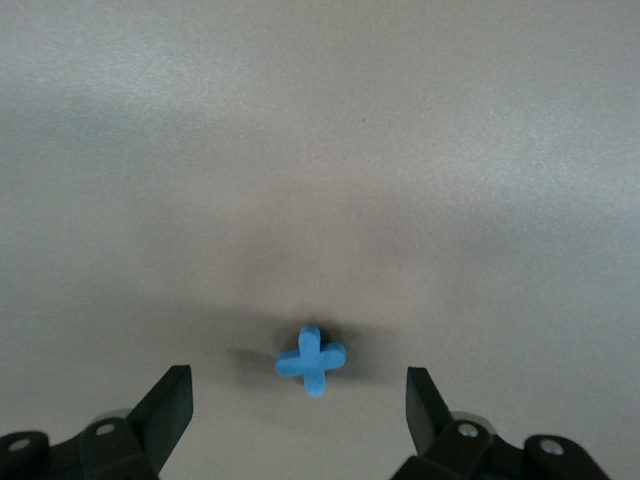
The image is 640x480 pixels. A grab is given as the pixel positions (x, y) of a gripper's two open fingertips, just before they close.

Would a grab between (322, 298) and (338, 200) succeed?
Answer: No

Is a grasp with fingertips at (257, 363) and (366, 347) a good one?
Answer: Yes

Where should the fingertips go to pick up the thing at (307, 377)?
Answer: [[263, 330], [356, 381]]

